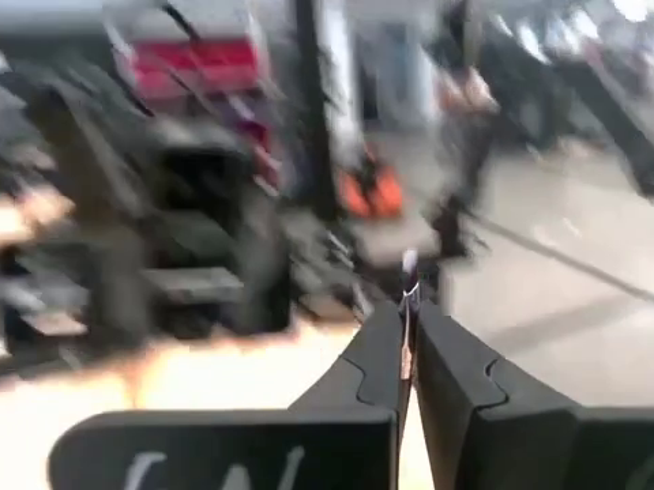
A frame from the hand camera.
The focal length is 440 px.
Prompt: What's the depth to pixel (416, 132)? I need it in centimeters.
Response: About 497 cm from the camera.

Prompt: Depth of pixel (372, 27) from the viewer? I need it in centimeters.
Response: Somewhere near 462 cm.

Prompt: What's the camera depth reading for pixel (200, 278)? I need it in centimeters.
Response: Estimated at 24 cm.

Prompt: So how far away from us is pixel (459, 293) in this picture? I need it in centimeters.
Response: Somewhere near 259 cm.

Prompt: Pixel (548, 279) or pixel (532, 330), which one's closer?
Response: Pixel (532, 330) is the nearer one.

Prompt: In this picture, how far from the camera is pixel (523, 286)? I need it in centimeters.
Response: Roughly 255 cm from the viewpoint.

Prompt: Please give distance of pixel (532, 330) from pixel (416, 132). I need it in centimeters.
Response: Roughly 333 cm.

